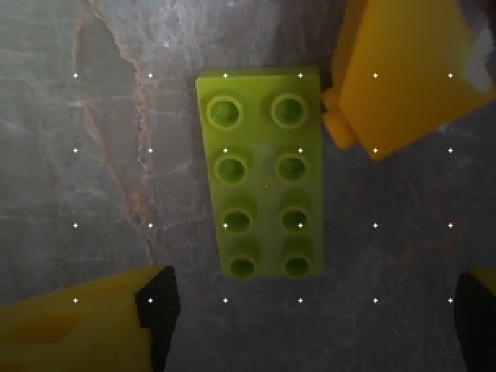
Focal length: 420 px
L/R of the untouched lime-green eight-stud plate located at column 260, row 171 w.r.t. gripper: Left
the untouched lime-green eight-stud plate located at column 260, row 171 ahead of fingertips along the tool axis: 2.9cm
